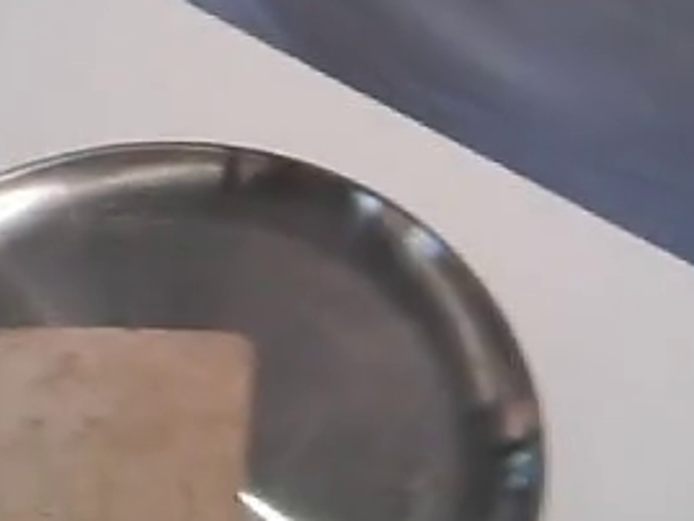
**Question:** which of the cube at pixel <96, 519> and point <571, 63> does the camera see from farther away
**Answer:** Point <571, 63>

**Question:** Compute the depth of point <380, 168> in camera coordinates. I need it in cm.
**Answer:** 54.9 centimetres

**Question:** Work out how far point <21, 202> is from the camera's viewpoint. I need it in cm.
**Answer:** 49.4 centimetres

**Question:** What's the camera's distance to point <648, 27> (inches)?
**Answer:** 41.6 inches

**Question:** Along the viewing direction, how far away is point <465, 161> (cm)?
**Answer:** 56.0 centimetres

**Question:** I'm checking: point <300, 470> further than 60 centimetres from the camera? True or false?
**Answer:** False

